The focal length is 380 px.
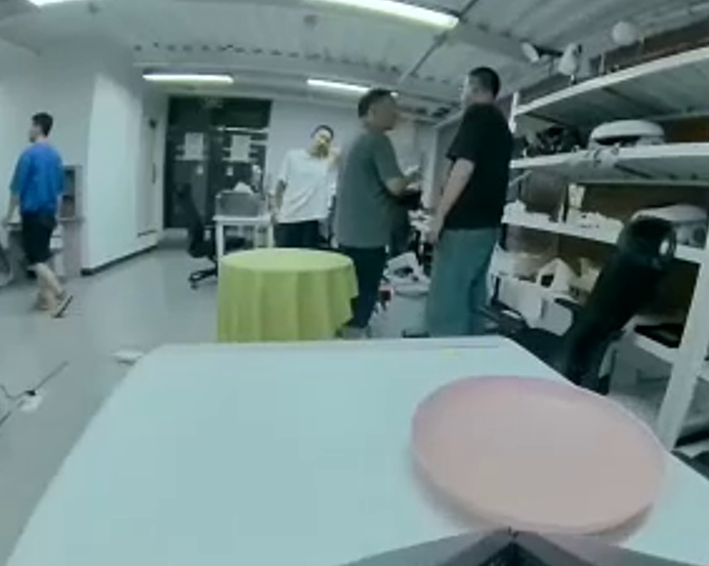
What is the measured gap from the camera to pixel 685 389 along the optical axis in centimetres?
101.3

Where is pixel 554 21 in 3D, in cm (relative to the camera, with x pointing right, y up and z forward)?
(157.1, 249.0, 284.1)

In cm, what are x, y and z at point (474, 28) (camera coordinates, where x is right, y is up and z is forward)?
(99.2, 261.6, 344.2)

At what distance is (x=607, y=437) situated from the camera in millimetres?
334

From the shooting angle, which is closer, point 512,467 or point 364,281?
point 512,467

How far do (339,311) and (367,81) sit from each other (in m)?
4.661

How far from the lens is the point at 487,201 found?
1.821m

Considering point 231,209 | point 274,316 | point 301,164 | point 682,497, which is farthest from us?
point 231,209

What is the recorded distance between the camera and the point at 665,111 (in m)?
1.706

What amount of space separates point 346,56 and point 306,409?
5609mm

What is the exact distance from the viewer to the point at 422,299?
95.32 inches

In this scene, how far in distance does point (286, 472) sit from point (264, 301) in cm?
136.9

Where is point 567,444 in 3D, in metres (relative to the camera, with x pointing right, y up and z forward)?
(0.216, -0.174, 0.334)

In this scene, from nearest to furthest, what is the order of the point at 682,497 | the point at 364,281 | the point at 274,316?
the point at 682,497
the point at 274,316
the point at 364,281

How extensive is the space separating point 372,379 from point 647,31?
122.83 inches

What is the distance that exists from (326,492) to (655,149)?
5.815 ft

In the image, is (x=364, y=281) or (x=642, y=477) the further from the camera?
(x=364, y=281)

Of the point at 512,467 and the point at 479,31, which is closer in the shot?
the point at 512,467

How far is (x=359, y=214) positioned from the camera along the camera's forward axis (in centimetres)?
215.2

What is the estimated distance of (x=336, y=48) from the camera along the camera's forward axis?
4.845 meters

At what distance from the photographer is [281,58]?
526.5 cm

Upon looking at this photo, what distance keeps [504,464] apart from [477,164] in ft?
5.560

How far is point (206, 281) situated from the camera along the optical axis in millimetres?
4676
